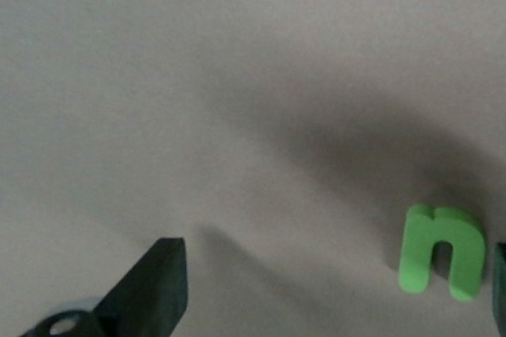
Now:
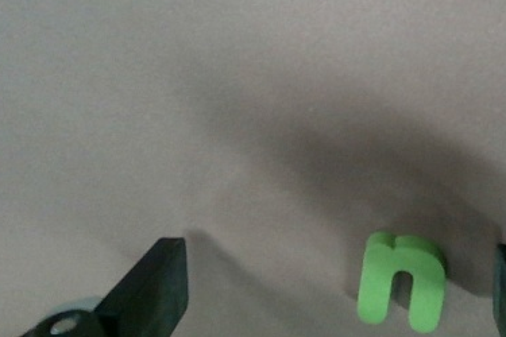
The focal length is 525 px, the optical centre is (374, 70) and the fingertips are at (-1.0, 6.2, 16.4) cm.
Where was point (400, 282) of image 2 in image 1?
[440, 252]
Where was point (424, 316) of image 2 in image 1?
[463, 284]
